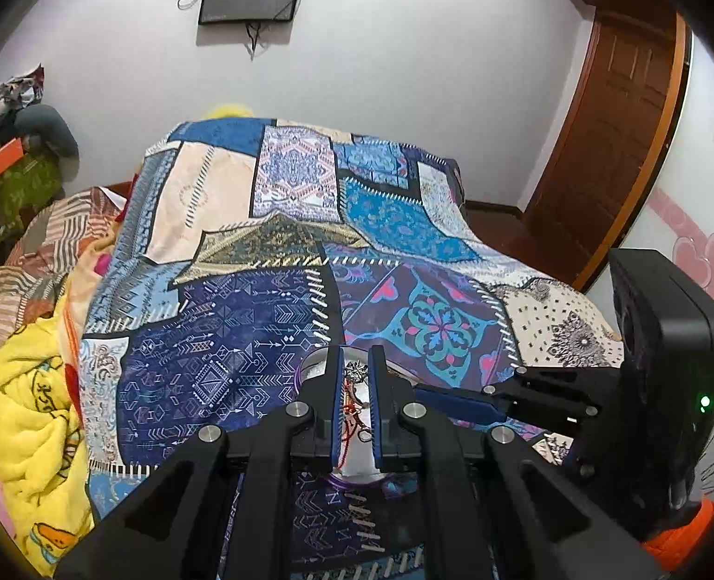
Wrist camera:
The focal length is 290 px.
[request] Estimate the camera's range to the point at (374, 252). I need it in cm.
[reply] 34.1 centimeters
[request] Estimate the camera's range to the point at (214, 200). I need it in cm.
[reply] 43.6 centimeters
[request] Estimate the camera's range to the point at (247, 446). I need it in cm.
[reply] 6.6 centimeters
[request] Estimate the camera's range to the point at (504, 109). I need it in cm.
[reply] 134.8 centimeters
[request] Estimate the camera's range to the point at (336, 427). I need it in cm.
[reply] 7.7 centimeters
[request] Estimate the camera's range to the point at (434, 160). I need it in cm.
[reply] 73.1 centimeters
